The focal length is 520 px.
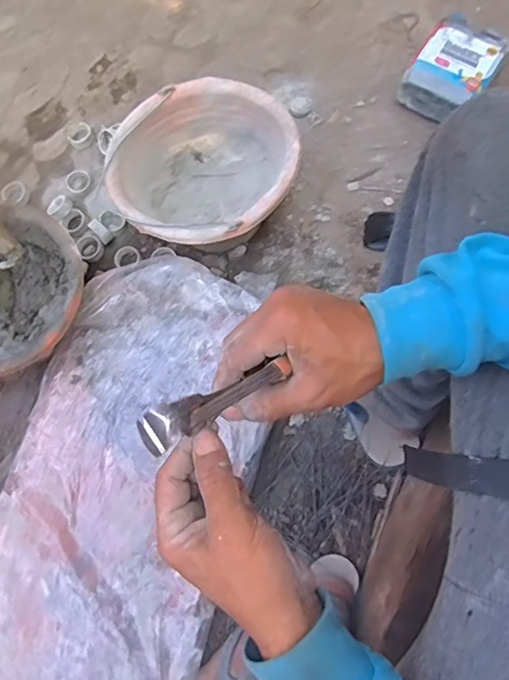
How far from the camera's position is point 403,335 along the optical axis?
317 mm

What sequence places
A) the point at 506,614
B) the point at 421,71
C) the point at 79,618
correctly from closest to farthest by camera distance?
the point at 506,614, the point at 79,618, the point at 421,71

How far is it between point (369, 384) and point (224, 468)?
0.103m

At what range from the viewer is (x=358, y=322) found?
1.065ft

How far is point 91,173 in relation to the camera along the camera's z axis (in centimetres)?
89.4

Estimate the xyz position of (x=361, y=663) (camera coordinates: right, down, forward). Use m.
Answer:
(0.062, 0.189, 0.304)

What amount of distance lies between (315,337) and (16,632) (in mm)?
638

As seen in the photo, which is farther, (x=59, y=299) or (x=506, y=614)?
(x=59, y=299)

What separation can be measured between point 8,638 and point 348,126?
36.29 inches

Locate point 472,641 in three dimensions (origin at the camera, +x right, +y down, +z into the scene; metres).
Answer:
(0.147, 0.203, 0.351)

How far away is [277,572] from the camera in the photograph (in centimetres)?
29.5

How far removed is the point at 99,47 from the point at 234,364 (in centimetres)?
88.9

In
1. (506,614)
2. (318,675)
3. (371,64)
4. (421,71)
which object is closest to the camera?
(318,675)

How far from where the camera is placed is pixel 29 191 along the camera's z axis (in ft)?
2.945

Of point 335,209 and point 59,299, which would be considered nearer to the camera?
point 59,299

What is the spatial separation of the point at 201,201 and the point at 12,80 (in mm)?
457

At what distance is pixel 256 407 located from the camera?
12.90 inches

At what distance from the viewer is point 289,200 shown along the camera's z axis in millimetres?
865

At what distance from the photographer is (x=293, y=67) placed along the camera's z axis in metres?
0.932

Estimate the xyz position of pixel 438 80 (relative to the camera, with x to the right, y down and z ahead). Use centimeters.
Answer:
(28.9, -40.9, 82.2)

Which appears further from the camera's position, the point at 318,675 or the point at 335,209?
the point at 335,209

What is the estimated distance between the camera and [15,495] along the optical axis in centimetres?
71.9
